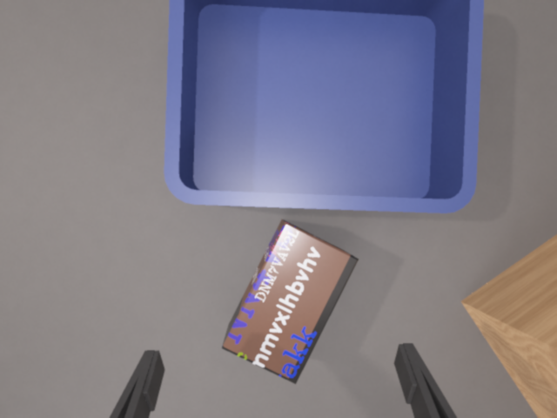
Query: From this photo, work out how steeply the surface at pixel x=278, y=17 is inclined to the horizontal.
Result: 0 deg
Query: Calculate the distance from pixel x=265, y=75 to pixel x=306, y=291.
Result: 4.1 inches
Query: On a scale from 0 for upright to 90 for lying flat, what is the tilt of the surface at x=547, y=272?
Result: 0 deg
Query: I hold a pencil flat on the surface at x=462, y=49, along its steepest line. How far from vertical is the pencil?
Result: 0 deg
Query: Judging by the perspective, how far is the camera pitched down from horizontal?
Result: 88 deg
